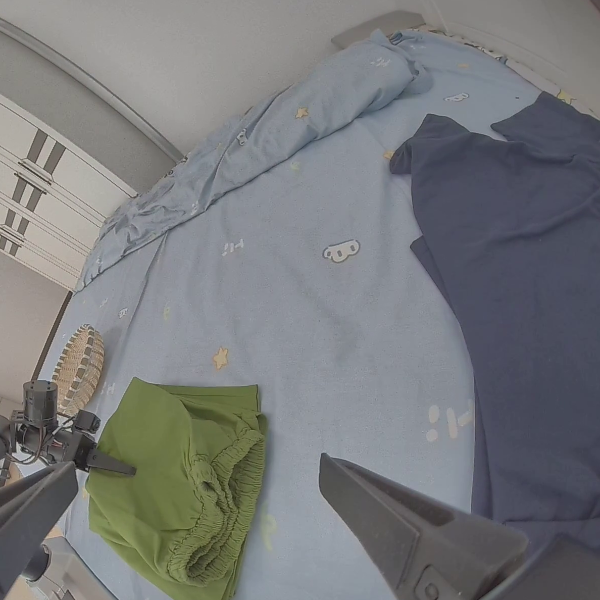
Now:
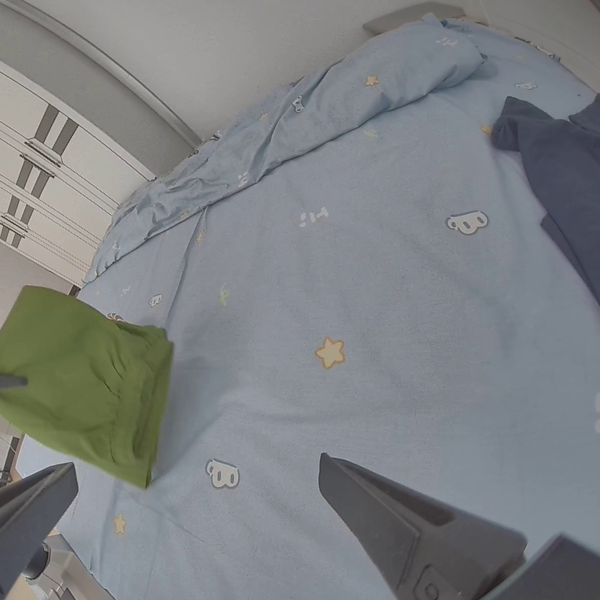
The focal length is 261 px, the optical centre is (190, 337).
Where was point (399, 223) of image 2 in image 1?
[288, 254]
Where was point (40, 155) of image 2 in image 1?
[33, 174]
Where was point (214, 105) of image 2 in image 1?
[193, 123]
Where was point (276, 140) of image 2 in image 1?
[220, 173]
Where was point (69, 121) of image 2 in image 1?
[58, 145]
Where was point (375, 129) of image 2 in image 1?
[299, 161]
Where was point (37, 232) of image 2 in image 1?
[33, 242]
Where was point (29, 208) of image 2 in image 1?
[24, 220]
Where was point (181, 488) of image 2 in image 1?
hidden
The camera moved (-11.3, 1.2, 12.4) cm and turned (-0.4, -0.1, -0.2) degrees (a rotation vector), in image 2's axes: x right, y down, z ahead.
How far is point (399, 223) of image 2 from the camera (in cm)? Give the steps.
Same point in image 1: (288, 254)
Lens distortion: too large to triangulate
Estimated depth ~ 26.5 cm
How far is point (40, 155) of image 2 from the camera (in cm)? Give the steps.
Same point in image 1: (33, 174)
Lens distortion: too large to triangulate
Estimated depth ~ 114.9 cm
